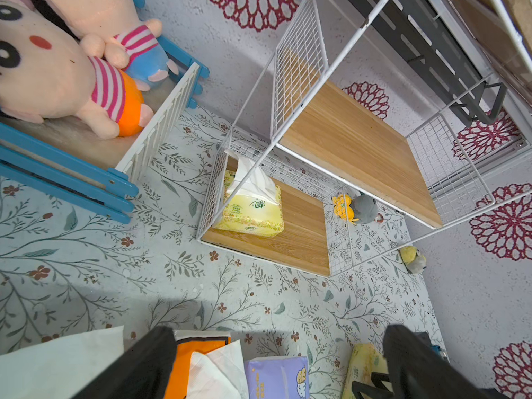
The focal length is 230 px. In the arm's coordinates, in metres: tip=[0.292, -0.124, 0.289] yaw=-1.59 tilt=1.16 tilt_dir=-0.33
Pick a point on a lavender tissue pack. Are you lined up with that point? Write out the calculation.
Lavender tissue pack: at (277, 375)
Where the gripper would land if lowered straight down: (155, 362)
Offset right in the picture ≈ 0.139 m
Offset up in the picture ≈ -0.014 m
Picture right, in the arm's axes = (cos(yaw), sin(yaw)) = (cos(-1.59), sin(-1.59)) = (-0.019, -1.000)
Picture up, in the arm's axes = (-sin(yaw), cos(yaw)) = (1.000, -0.019)
Move = offset right · picture right + offset up · picture up = 0.139 · (-0.019, -1.000) + (-0.014) · (1.000, -0.019) = (-0.017, -0.139) m
Target = tip + move = (0.292, -0.124) + (-0.017, -0.139) = (0.275, -0.263) m
Length of the move = √((-0.017)² + (-0.139)²) = 0.140 m
Lined up (within 0.02 m)? 0.140 ≥ 0.02, so no
